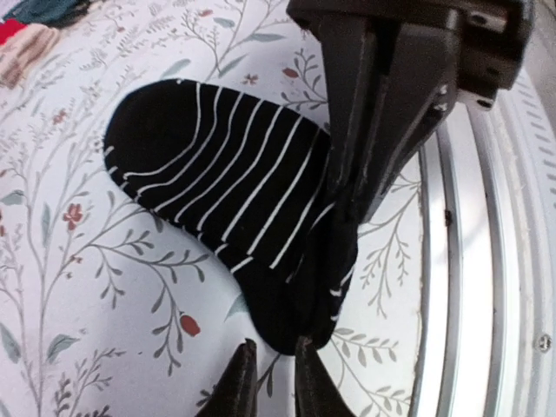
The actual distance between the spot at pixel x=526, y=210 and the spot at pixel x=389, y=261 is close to 9.8 centimeters.
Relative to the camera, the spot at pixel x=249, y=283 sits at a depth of 12.2 centimeters.
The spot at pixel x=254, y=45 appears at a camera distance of 18.6 centimeters.
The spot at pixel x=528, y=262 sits 12.0 centimeters from the camera.
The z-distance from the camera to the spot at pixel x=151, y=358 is 11.2 centimeters.
